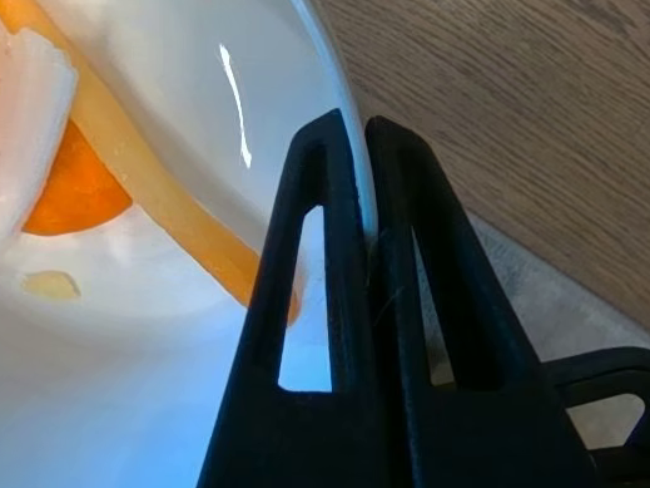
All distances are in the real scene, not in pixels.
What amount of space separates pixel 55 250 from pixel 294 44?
70 mm

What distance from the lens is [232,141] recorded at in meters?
0.150

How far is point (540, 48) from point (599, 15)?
0.059 m

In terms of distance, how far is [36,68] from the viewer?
143 millimetres

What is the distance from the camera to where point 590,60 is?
0.738m

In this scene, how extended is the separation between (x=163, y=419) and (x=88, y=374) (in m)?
0.021

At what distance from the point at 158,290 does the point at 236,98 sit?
0.047 meters

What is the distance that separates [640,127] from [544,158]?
0.303 ft

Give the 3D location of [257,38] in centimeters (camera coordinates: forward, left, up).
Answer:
(14.1, 1.2, 3.7)

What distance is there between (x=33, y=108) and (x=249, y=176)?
42 millimetres

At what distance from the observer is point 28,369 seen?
167mm

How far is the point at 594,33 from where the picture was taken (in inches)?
28.75

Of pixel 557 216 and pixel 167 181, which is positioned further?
pixel 557 216

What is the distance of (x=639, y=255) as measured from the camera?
0.797m

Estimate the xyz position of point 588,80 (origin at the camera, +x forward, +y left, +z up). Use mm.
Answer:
(744, -243, 152)

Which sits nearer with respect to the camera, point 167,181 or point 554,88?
point 167,181

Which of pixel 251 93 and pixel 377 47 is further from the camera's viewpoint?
pixel 377 47

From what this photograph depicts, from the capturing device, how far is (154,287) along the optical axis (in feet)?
0.556

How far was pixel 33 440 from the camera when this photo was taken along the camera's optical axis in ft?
0.516

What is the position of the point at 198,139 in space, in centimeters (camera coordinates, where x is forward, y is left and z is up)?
(15.2, 2.4, 2.0)

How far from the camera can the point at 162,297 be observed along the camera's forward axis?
170mm
